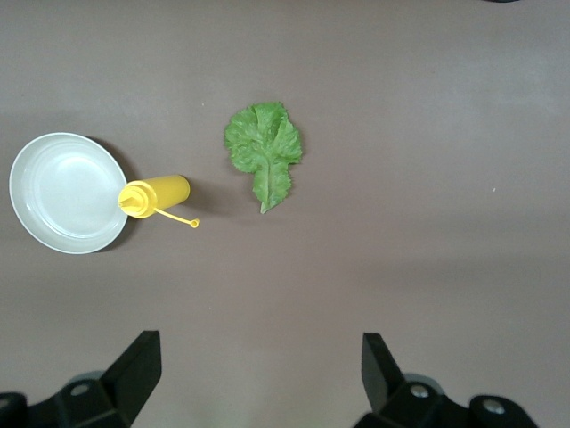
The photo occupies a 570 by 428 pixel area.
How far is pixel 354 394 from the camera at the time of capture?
631 mm

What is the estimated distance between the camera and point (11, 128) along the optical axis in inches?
22.13

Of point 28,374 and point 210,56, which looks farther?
point 28,374

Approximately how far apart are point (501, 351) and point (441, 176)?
336 mm

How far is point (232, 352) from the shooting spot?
626 mm

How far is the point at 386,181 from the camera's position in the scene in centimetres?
55.4

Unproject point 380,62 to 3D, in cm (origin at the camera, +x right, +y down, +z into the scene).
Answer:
(14.1, -23.1, 51.9)

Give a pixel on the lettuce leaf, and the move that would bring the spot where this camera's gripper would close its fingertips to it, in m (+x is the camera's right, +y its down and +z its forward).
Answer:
(264, 150), offset (-0.024, -0.161, 0.373)

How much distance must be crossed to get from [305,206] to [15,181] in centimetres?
47.4

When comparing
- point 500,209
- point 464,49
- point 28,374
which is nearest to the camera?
point 464,49

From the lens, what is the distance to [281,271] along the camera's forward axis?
1.940 ft

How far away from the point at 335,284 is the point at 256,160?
0.812ft

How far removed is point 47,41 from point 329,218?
524 millimetres

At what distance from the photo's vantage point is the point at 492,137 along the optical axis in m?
0.533

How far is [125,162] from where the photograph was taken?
0.565 metres

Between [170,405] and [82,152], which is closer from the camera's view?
[82,152]

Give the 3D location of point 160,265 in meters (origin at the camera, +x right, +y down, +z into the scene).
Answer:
(-0.220, 0.087, 0.598)

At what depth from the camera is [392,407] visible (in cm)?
9.8
